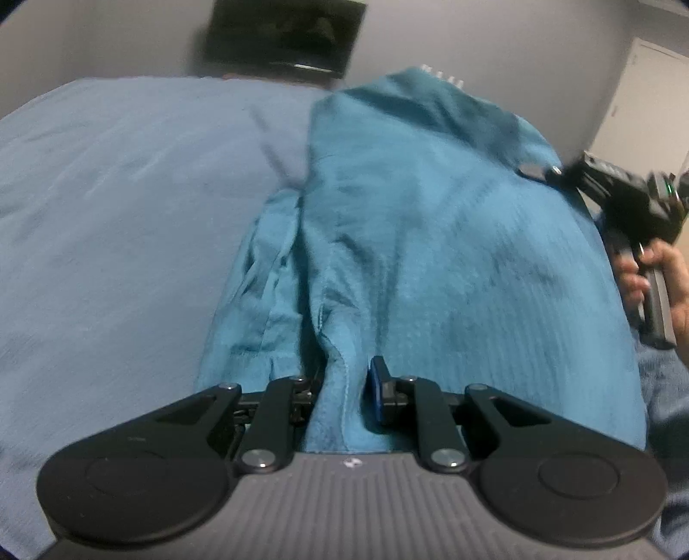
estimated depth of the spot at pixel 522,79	1.9 m
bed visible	yes
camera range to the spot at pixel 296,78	1.7 m
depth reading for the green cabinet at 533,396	no green cabinet visible
